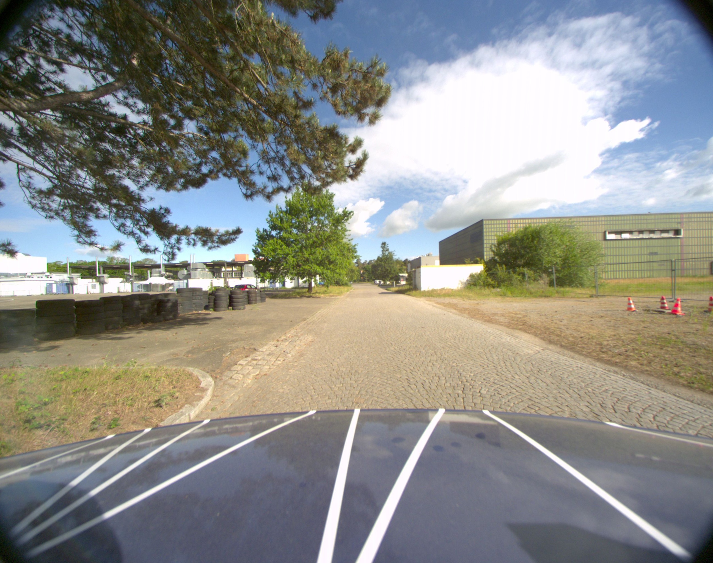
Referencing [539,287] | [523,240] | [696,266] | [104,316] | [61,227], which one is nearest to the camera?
[61,227]

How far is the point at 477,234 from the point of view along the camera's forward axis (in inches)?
1602

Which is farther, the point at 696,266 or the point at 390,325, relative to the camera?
the point at 696,266

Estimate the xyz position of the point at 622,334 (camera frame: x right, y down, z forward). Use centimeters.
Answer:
(682, 129, 647)

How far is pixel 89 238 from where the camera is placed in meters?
4.95

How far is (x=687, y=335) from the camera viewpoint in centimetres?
593

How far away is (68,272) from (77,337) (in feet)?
302

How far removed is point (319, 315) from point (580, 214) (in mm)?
45453

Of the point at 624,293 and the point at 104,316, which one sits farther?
the point at 624,293

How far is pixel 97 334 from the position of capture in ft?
26.6

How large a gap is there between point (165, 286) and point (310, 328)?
69780mm

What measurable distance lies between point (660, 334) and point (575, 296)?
11.4m

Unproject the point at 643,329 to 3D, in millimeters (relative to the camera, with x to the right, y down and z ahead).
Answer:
(7643, 1209, 6694)

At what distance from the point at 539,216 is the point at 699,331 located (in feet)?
128

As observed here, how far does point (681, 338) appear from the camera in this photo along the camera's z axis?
18.6 ft

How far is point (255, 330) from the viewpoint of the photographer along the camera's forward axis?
8.45 meters

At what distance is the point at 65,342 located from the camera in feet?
24.4

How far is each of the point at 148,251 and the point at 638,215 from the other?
57679mm

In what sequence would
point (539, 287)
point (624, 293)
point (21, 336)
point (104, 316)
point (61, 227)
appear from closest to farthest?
point (61, 227)
point (21, 336)
point (104, 316)
point (624, 293)
point (539, 287)

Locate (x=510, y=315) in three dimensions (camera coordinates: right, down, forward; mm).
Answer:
(6078, 1226, 9946)

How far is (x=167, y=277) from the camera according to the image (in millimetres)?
64083

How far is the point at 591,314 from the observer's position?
936cm

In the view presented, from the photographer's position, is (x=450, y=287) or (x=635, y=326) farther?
(x=450, y=287)
